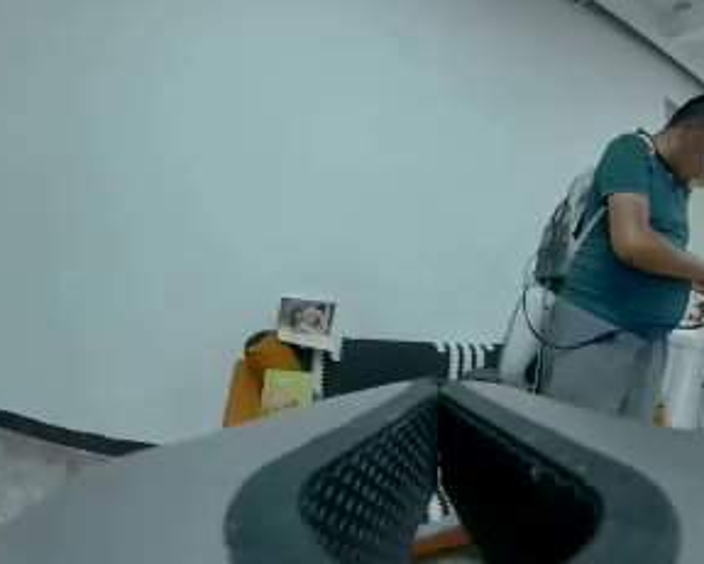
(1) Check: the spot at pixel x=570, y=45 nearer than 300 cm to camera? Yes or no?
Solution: Yes
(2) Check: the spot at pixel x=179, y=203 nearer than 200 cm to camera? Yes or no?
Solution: Yes
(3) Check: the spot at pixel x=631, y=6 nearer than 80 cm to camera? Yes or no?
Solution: No
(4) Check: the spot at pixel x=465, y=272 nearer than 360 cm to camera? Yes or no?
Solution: Yes
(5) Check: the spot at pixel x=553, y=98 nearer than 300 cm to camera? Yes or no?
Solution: Yes
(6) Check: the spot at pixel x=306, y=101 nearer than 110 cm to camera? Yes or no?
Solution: No
